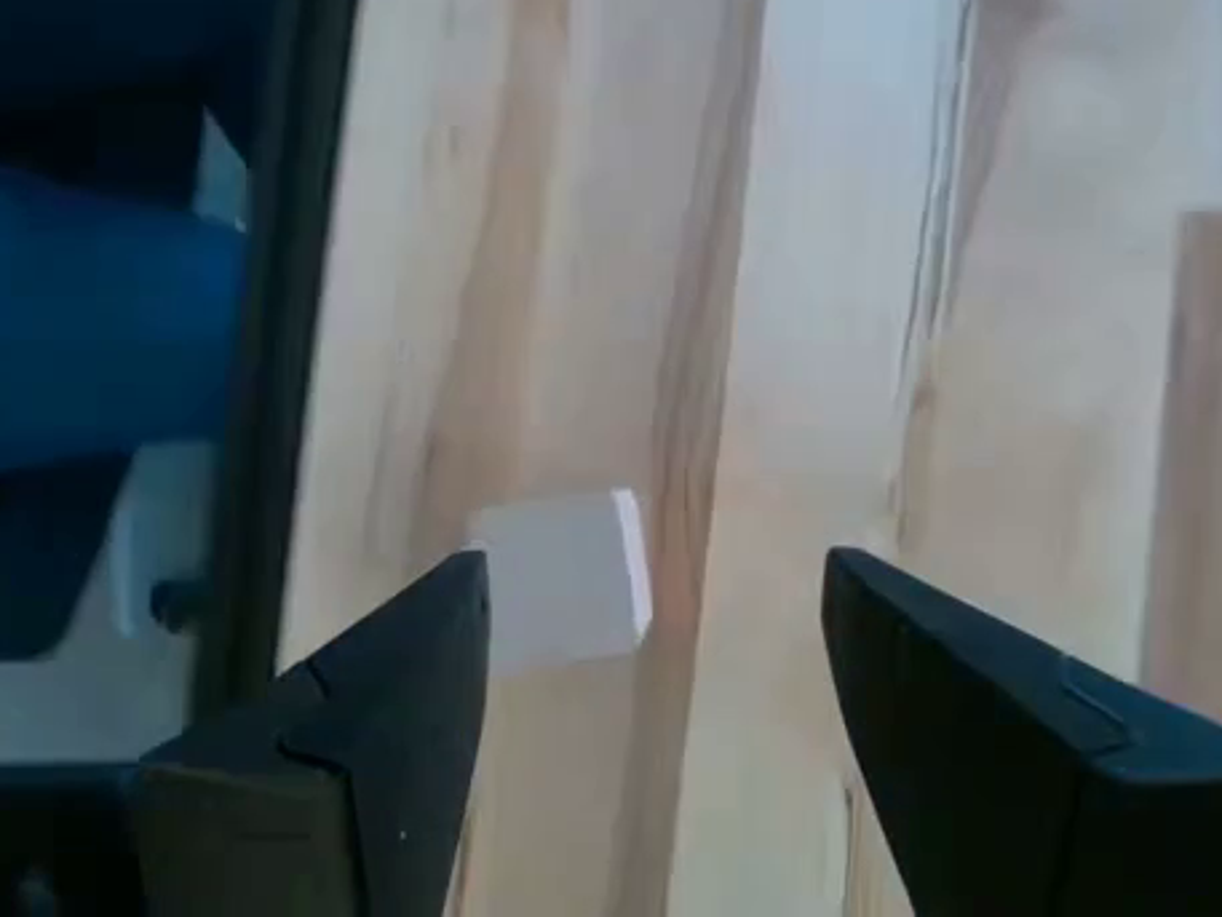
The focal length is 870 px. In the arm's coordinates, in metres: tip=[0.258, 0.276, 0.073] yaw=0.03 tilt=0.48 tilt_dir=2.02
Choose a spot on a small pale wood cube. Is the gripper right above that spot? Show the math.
Small pale wood cube: at (560, 576)
Where the gripper would land: (704, 553)
Error right in the picture ≈ -0.025 m
Error up in the picture ≈ -0.003 m
Picture right, in the arm's axes = (cos(yaw), sin(yaw)) = (cos(0.03), sin(0.03)) = (1.000, 0.030)
Picture up, in the arm's axes = (-sin(yaw), cos(yaw)) = (-0.030, 1.000)
Move = error right · picture right + error up · picture up = -0.025 · (1.000, 0.030) + (-0.003) · (-0.030, 1.000) = (-0.025, -0.004) m
Target = tip + move = (0.258, 0.276) + (-0.025, -0.004) = (0.233, 0.272) m
Distance to move = √((-0.025)² + (-0.004)²) = 0.025 m
Lined up (within 0.02 m)? 0.025 ≥ 0.02, so no
